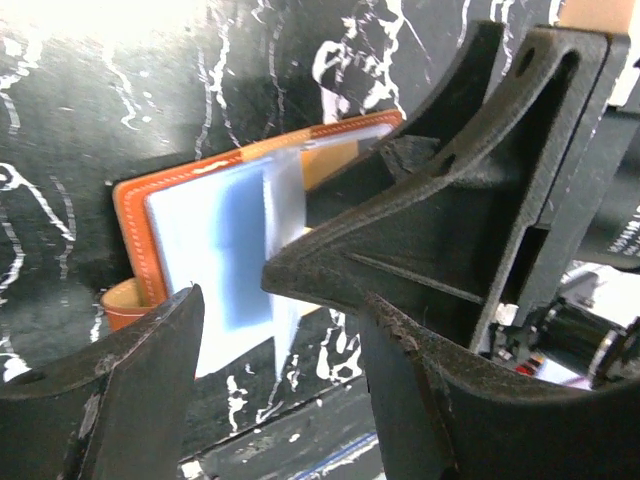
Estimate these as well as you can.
(1) the depth at the point at (426,78)?
Solution: ~10.0 in
(2) Which is farther away in this picture, the point at (512,142) or the point at (355,247)?
Solution: The point at (355,247)
(3) Estimate, in the real 3D scene, the distance from the point at (512,142) to the point at (426,78).
Solution: ~5.7 in
(4) Tell me the distance between the point at (149,353) and the point at (185,439).
Solution: ~6.8 in
(5) which one closer to camera, the point at (149,353) or the point at (248,459)?
Solution: The point at (149,353)
(6) Depth check: is the point at (514,133) in front of the point at (185,439) from the camera's point of view?
Solution: Yep
